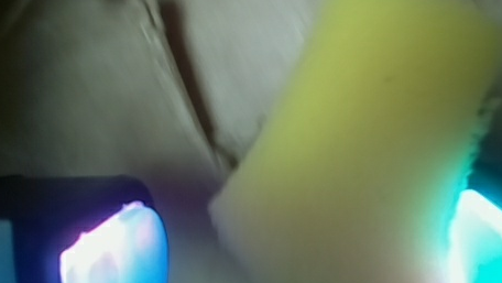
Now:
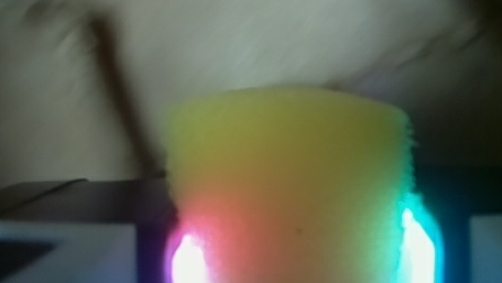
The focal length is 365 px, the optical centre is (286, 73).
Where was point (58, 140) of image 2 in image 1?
[132, 117]
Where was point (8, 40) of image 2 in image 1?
[82, 29]
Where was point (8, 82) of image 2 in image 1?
[81, 68]
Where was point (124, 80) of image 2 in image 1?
[193, 57]
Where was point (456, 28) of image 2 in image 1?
out of view
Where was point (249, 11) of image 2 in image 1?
out of view
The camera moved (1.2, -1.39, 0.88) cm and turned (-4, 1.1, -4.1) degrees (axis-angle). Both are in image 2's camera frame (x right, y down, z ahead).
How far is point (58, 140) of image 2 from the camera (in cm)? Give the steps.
Match in image 1: (132, 117)
Lens distortion: too large to triangulate
Depth by eye ≈ 8.5 cm
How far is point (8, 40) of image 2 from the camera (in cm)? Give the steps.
Match in image 1: (82, 29)
Lens distortion: too large to triangulate
Depth by eye ≈ 8.2 cm
